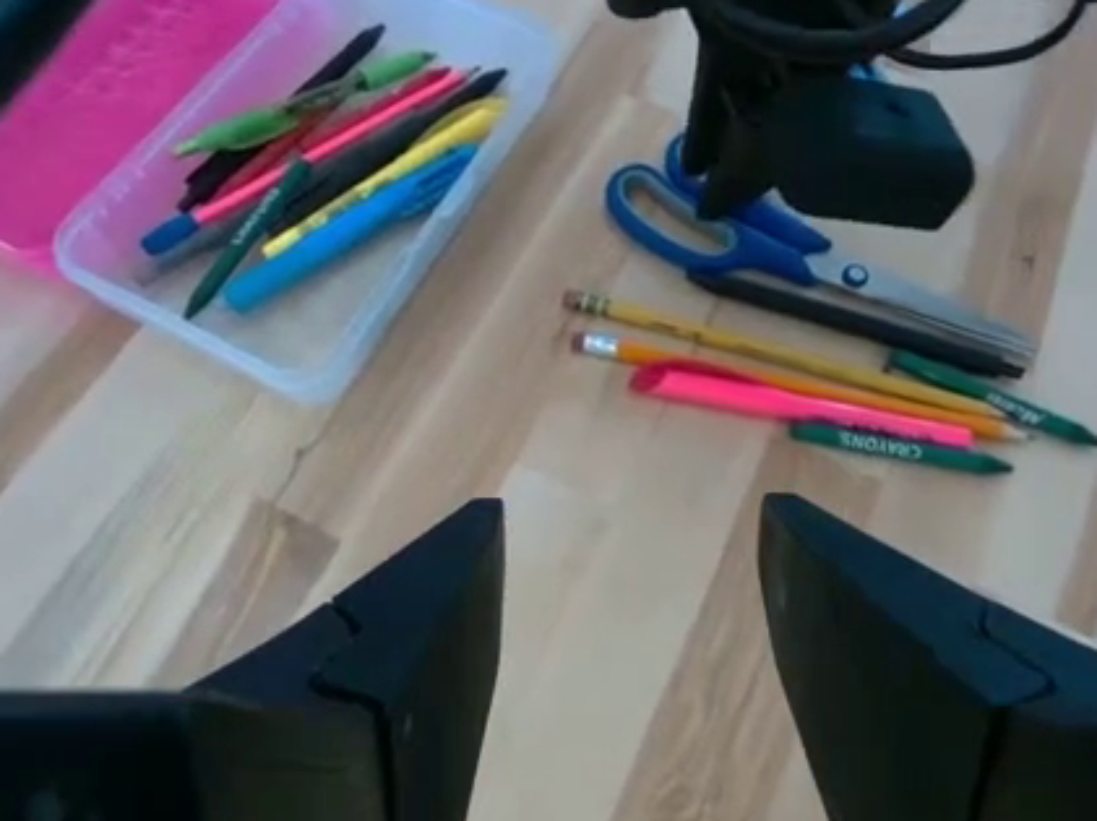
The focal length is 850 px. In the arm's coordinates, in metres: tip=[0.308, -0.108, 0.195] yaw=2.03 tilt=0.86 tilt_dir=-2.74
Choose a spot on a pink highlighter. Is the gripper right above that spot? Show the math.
Pink highlighter: at (686, 381)
Spot straight below the gripper: (558, 742)
Gap right in the picture ≈ 0.051 m
Gap up in the picture ≈ 0.135 m
Picture right, in the arm's axes = (cos(yaw), sin(yaw)) = (cos(2.03), sin(2.03)) = (-0.443, 0.896)
Picture up, in the arm's axes = (-sin(yaw), cos(yaw)) = (-0.896, -0.443)
Move = gap right * picture right + gap up * picture up = 0.051 * (-0.443, 0.896) + 0.135 * (-0.896, -0.443) = (-0.144, -0.014) m
Target = tip + move = (0.308, -0.108) + (-0.144, -0.014) = (0.164, -0.122) m
Distance to move = sqrt((-0.144)^2 + (-0.014)^2) = 0.145 m
Lined up (within 0.02 m)? 0.145 >= 0.02, so no
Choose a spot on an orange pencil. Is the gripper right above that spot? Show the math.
Orange pencil: at (598, 345)
Spot straight below the gripper: (558, 742)
Gap right in the picture ≈ 0.016 m
Gap up in the picture ≈ 0.156 m
Picture right, in the arm's axes = (cos(yaw), sin(yaw)) = (cos(2.03), sin(2.03)) = (-0.443, 0.896)
Picture up, in the arm's axes = (-sin(yaw), cos(yaw)) = (-0.896, -0.443)
Move = gap right * picture right + gap up * picture up = 0.016 * (-0.443, 0.896) + 0.156 * (-0.896, -0.443) = (-0.147, -0.055) m
Target = tip + move = (0.308, -0.108) + (-0.147, -0.055) = (0.161, -0.163) m
Distance to move = sqrt((-0.147)^2 + (-0.055)^2) = 0.157 m
Lined up (within 0.02 m)? 0.157 >= 0.02, so no
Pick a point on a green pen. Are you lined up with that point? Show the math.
Green pen: at (1027, 413)
Spot straight below the gripper: (558, 742)
Gap right in the picture ≈ 0.191 m
Gap up in the picture ≈ 0.123 m
Picture right, in the arm's axes = (cos(yaw), sin(yaw)) = (cos(2.03), sin(2.03)) = (-0.443, 0.896)
Picture up, in the arm's axes = (-sin(yaw), cos(yaw)) = (-0.896, -0.443)
Move = gap right * picture right + gap up * picture up = 0.191 * (-0.443, 0.896) + 0.123 * (-0.896, -0.443) = (-0.195, 0.117) m
Target = tip + move = (0.308, -0.108) + (-0.195, 0.117) = (0.113, 0.009) m
Distance to move = sqrt((-0.195)^2 + 0.117^2) = 0.227 m
Lined up (within 0.02 m)? 0.227 >= 0.02, so no
